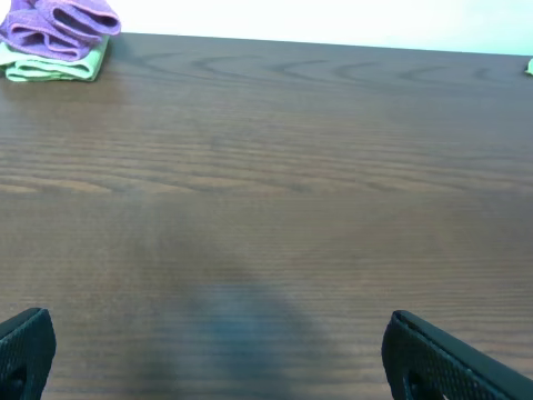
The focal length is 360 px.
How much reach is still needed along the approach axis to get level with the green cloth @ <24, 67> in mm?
Only counting the approach direction, the green cloth @ <24, 67> is forward of the fingertip plane by 371 mm.
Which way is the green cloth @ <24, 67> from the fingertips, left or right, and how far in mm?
Measured left/right from the fingertips, the green cloth @ <24, 67> sits 222 mm to the left.
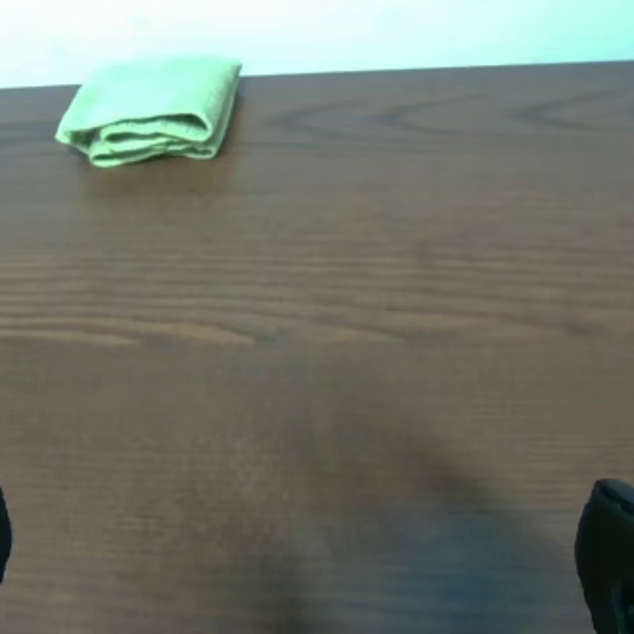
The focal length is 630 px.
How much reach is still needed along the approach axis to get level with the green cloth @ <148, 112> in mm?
Only counting the approach direction, the green cloth is forward of the fingertip plane by 391 mm.
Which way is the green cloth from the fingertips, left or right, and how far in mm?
Measured left/right from the fingertips, the green cloth sits 100 mm to the left.
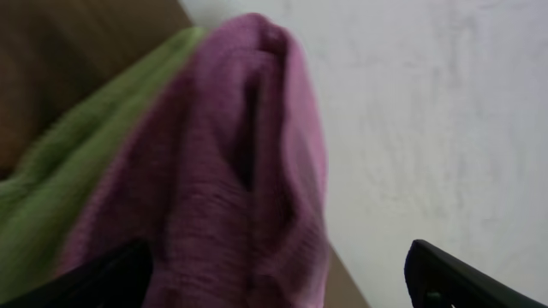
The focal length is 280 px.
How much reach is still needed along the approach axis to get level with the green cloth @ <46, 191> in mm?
Only counting the approach direction, the green cloth is forward of the fingertip plane by 10 mm.
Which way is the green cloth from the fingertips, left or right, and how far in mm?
Measured left/right from the fingertips, the green cloth sits 79 mm to the left.
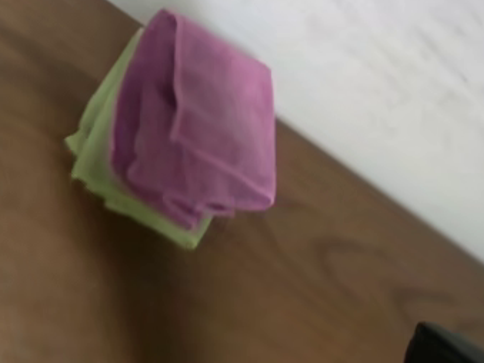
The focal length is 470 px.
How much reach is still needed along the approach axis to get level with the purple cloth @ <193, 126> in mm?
Only counting the approach direction, the purple cloth @ <193, 126> is forward of the fingertip plane by 237 mm.
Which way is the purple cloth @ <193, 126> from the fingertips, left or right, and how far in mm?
Measured left/right from the fingertips, the purple cloth @ <193, 126> sits 3 mm to the right.
